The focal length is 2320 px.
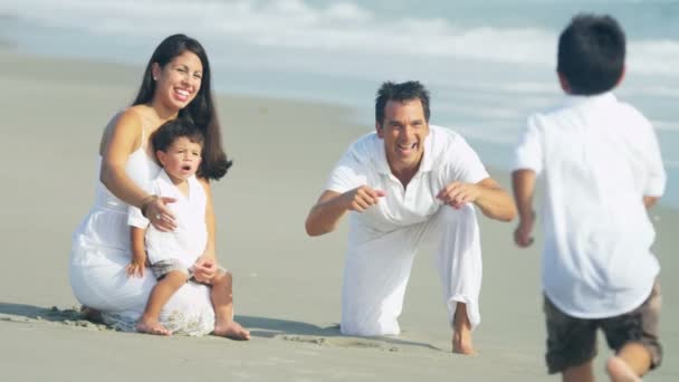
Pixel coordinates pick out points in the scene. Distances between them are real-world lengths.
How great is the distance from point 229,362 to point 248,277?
4.41 m

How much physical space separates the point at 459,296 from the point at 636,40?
2288 cm

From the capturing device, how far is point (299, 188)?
1667cm

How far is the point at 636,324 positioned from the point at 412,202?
11.6 ft

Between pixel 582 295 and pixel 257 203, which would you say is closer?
pixel 582 295

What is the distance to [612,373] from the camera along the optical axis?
6.66 meters

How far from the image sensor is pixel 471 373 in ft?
28.7

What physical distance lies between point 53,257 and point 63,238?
73 cm

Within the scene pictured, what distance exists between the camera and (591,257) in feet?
22.3

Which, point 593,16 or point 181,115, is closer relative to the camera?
point 593,16

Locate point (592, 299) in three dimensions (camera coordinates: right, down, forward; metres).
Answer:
(0.75, 0.32, 6.86)

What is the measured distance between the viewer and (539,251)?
14.2 m

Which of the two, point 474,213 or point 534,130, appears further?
point 474,213

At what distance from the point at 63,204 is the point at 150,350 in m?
6.53

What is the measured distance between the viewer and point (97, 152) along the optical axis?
17.8 meters

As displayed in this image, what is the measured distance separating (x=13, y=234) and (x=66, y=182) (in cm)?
264

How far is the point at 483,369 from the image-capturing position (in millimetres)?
9006

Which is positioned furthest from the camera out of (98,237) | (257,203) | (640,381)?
(257,203)

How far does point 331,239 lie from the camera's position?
14289 mm

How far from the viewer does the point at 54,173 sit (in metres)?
16.3

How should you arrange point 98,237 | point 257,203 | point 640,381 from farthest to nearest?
point 257,203, point 98,237, point 640,381

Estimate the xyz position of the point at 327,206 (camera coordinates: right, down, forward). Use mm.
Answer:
(-50, 64, 9806)

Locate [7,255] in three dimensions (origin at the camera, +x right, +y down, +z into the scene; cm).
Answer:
(-180, 35, 1253)
